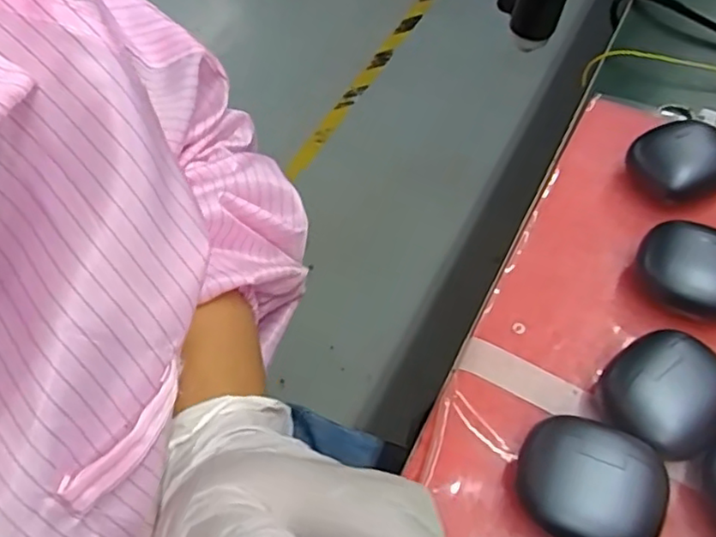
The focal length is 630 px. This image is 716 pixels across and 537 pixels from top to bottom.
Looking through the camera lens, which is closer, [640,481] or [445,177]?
[640,481]

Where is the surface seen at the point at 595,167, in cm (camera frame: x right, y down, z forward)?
(14.5, -6.2, 39.2)

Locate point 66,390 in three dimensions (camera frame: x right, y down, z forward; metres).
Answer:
(-0.072, 0.030, 0.154)

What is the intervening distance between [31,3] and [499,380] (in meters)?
0.247

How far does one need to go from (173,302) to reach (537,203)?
261mm

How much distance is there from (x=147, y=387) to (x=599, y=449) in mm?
181

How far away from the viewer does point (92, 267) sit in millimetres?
158

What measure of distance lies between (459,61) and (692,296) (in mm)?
1549

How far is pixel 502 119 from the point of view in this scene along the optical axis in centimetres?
166.6

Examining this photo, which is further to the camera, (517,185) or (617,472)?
(517,185)

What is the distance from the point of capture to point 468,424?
0.967ft

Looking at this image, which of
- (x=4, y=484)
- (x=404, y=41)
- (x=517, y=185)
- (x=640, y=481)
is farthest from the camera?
(x=404, y=41)

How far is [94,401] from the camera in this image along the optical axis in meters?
0.160

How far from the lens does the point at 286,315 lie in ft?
1.076

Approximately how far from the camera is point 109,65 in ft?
0.522

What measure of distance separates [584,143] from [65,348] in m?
0.341

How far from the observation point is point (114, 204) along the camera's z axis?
0.160 m

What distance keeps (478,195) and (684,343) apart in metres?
1.454

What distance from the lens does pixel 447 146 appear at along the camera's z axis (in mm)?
1752

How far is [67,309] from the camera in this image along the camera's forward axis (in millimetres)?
155

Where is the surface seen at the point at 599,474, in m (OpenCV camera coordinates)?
(0.095, 0.081, 0.252)

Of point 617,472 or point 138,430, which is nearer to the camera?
point 138,430

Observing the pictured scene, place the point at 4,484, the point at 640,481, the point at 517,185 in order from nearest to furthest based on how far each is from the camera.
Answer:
1. the point at 4,484
2. the point at 640,481
3. the point at 517,185
